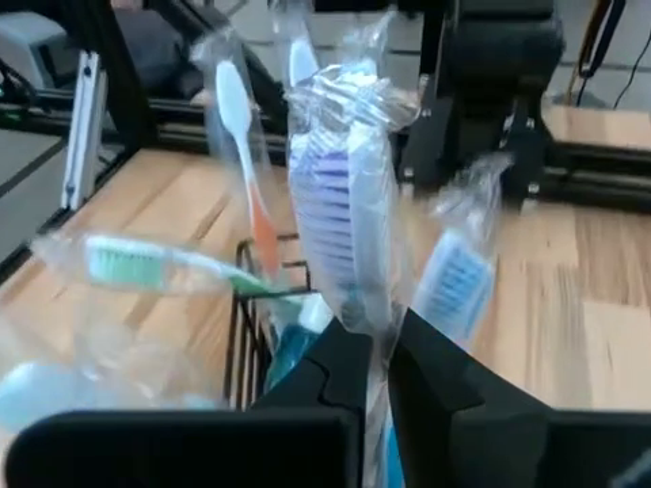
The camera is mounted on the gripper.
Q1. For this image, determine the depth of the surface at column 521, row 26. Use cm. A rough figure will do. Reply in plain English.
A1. The surface at column 521, row 26 sits 30 centimetres from the camera.

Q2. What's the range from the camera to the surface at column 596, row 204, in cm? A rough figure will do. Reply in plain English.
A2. The distance between the lens and the surface at column 596, row 204 is 38 centimetres.

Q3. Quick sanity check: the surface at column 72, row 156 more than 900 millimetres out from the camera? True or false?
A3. false

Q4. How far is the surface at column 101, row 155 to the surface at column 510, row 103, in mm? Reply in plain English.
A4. The distance separating the surface at column 101, row 155 and the surface at column 510, row 103 is roughly 417 millimetres.

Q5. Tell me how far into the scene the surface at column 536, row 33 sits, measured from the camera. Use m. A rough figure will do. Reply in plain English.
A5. The surface at column 536, row 33 lies at roughly 0.30 metres from the camera.

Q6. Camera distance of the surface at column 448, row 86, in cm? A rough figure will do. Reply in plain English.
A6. The depth of the surface at column 448, row 86 is 36 centimetres.

